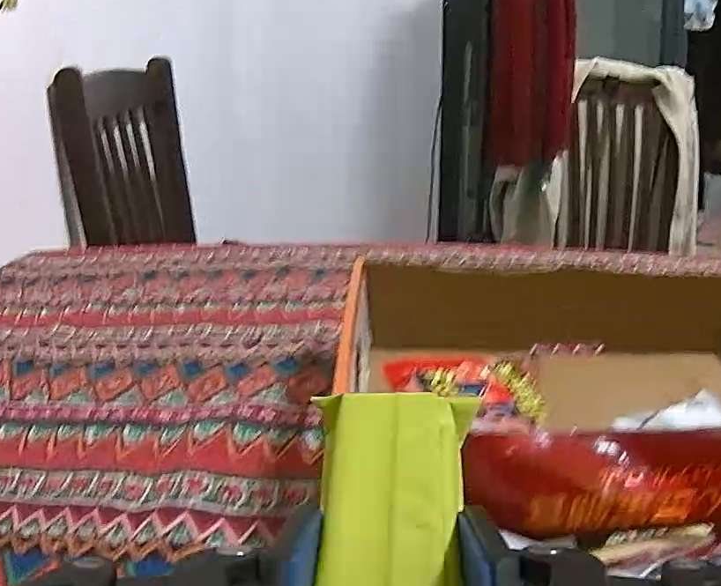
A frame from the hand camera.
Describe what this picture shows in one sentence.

A gripper holds a green packet over a table with a colourful cloth, next to an open box with some packets in it, with chairs and a pale wall behind.

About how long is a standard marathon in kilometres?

A standard marathon is about 42.2 kilometres long.

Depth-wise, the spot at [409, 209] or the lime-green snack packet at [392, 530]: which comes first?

lime-green snack packet at [392, 530]

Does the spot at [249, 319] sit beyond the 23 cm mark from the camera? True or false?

True.

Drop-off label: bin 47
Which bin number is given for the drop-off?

The drop-off is bin 47.

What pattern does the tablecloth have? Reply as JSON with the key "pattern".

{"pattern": "rows of zigzags and geometric shapes"}

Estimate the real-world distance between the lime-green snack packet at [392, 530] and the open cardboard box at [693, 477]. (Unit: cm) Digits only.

21.1

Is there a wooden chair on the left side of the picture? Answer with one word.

Yes

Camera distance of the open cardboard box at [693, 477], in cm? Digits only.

27.2

